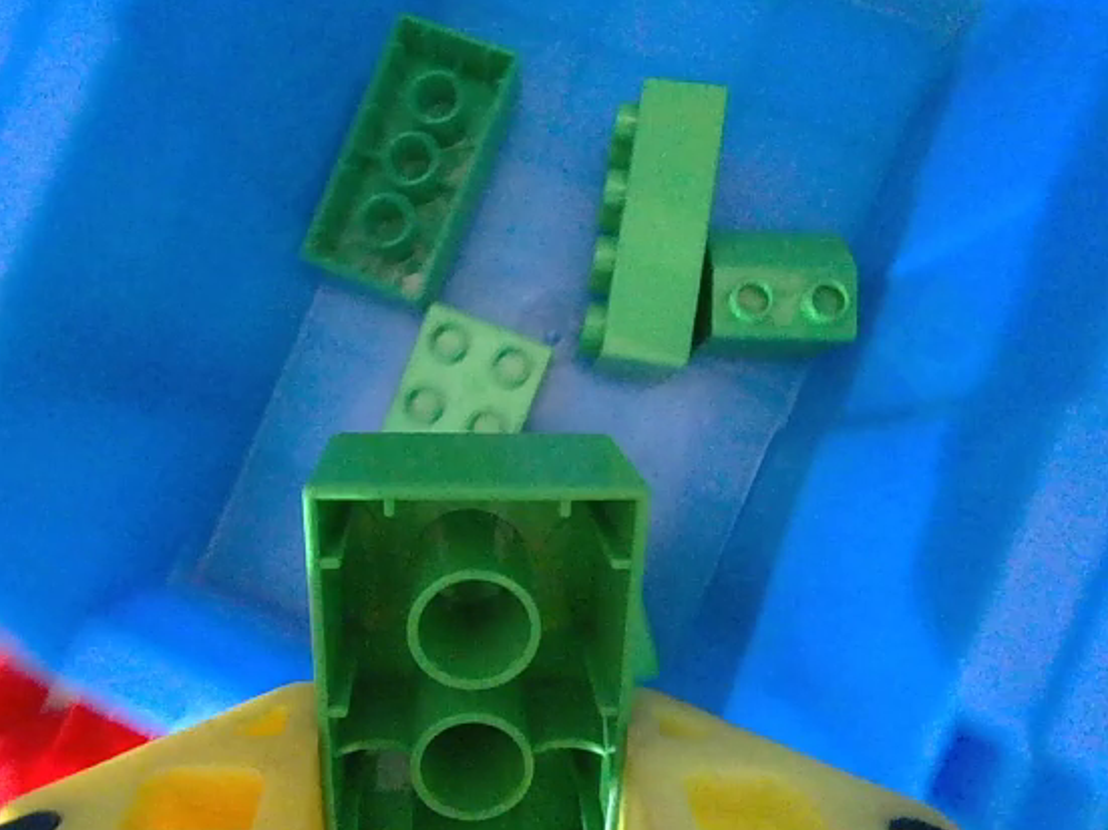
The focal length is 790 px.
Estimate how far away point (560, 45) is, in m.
0.206
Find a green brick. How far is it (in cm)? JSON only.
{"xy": [656, 205], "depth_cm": 17.3}
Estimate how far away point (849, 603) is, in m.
0.126
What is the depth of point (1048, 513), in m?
0.091
